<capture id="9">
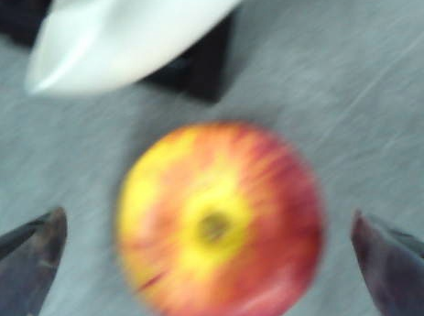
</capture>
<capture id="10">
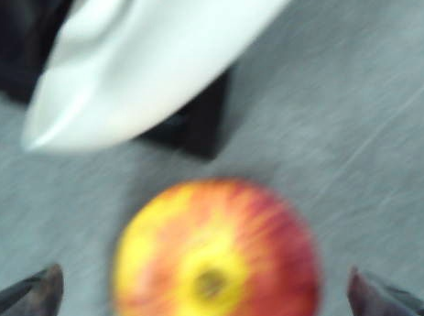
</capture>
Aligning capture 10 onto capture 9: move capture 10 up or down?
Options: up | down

up

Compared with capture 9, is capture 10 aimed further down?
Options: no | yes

no

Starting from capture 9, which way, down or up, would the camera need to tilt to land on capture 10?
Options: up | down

up

